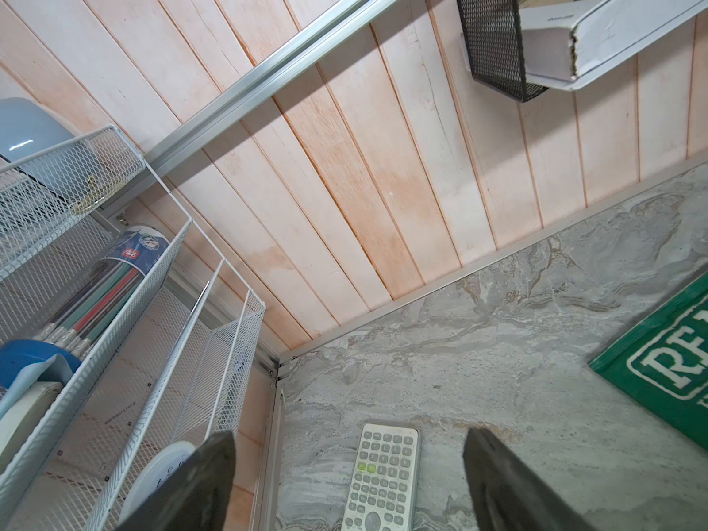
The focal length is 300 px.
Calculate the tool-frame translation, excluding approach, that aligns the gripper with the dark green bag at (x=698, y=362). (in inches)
12.3 in to the right, then 3.9 in down.

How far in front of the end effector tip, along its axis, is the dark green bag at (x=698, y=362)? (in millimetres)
About 141 mm.

